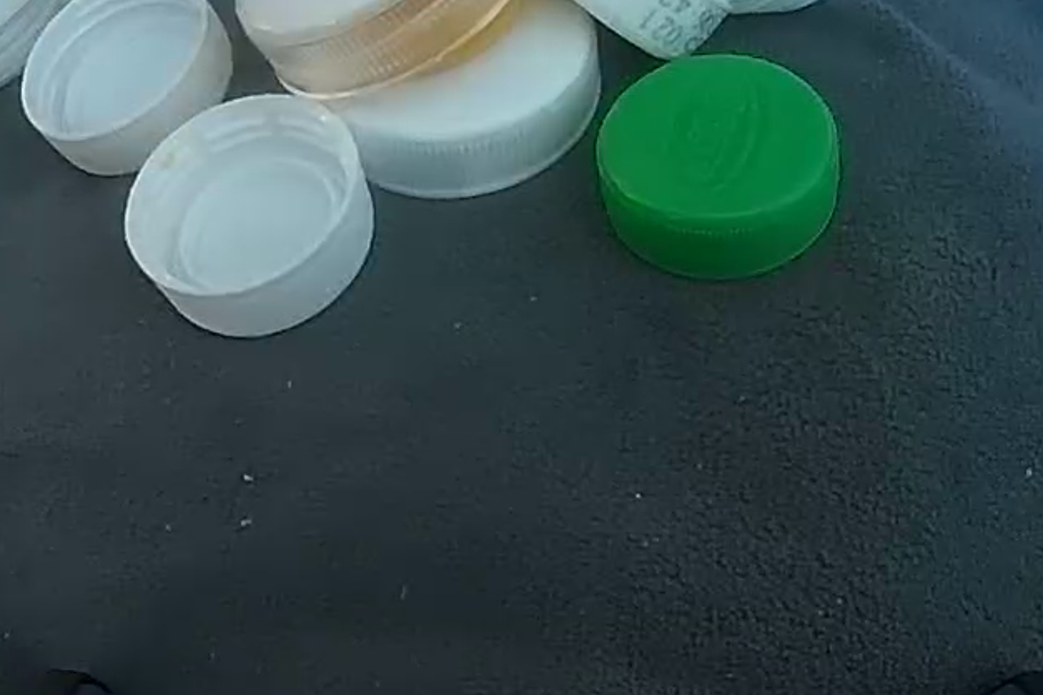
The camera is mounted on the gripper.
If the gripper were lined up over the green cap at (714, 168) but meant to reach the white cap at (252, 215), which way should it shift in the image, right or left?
left
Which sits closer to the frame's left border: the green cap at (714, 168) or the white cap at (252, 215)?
the white cap
